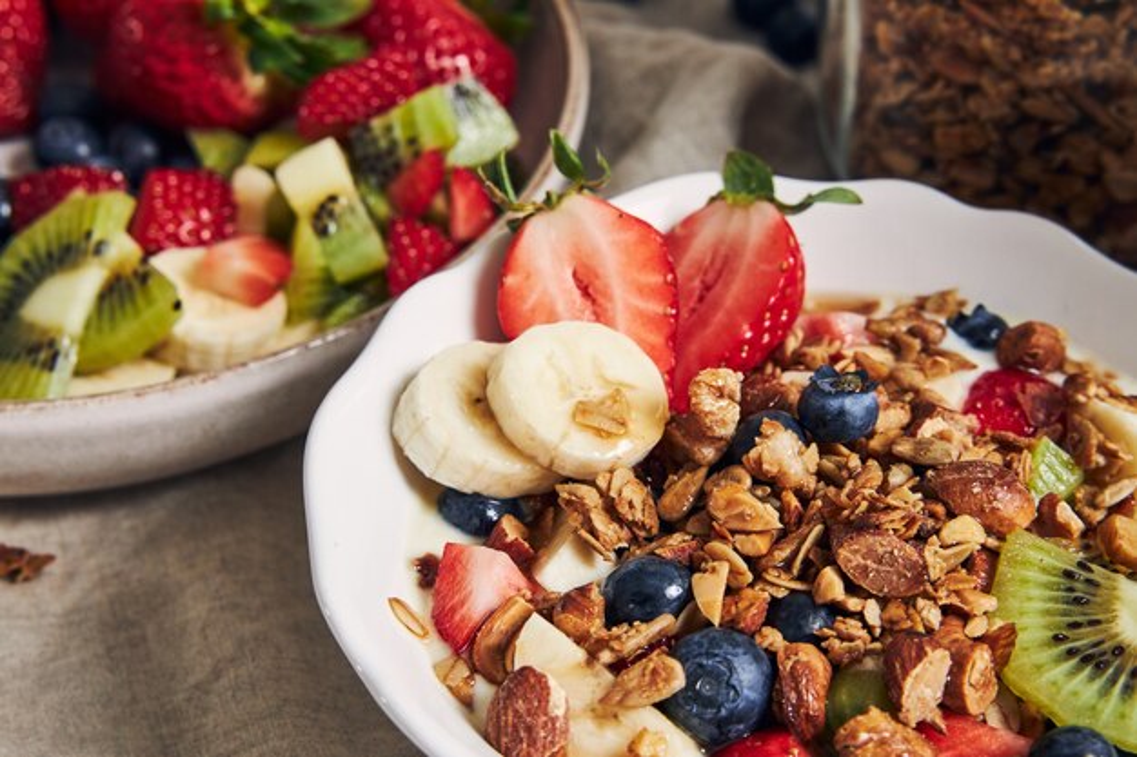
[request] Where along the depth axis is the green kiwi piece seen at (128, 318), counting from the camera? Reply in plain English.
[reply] The green kiwi piece seen at (128, 318) sits 0.419 m from the camera.
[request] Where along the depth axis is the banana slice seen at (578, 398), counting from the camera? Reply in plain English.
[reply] The banana slice seen at (578, 398) sits 0.361 m from the camera.
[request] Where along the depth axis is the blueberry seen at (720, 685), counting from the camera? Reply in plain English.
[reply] The blueberry seen at (720, 685) sits 0.323 m from the camera.
